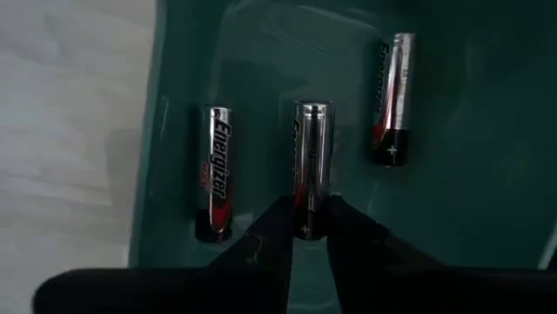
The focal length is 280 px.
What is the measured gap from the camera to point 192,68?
103 mm

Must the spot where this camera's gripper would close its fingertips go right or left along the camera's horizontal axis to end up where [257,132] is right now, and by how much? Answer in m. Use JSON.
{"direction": "left", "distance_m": 0.020}

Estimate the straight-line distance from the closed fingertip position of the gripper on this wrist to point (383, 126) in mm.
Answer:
43

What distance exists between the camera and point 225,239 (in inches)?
4.20

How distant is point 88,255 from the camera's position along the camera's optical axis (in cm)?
11.4

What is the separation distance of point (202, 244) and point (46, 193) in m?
0.062

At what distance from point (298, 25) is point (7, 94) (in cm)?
10.6

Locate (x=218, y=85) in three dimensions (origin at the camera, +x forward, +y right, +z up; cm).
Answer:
(10.6, -2.4, 2.8)

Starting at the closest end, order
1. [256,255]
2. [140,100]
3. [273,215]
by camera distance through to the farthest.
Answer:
[256,255] → [273,215] → [140,100]

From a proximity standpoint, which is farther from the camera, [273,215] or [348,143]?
[348,143]

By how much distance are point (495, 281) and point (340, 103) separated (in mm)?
88

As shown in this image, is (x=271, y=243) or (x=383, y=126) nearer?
(x=271, y=243)

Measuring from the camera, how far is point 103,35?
0.323 ft

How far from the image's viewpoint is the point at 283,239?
0.228 feet

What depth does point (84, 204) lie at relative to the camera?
109mm

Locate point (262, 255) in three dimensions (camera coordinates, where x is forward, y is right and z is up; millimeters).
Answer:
(61, -4, -21)

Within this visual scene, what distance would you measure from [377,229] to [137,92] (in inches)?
3.72

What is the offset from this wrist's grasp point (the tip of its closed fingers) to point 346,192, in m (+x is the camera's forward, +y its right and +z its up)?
(0.012, 0.018, 0.004)

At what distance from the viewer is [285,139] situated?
0.375 feet

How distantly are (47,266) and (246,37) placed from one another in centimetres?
11.9

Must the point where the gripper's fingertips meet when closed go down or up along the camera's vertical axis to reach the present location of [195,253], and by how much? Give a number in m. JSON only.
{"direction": "down", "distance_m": 0.021}

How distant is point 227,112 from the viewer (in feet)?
0.324

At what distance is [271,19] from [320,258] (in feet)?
0.336

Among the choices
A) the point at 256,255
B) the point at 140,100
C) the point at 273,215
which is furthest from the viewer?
the point at 140,100

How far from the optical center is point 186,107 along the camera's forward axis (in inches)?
4.16

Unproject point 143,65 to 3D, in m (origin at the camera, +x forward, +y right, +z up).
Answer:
(0.102, -0.050, 0.034)

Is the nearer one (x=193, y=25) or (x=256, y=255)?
(x=256, y=255)
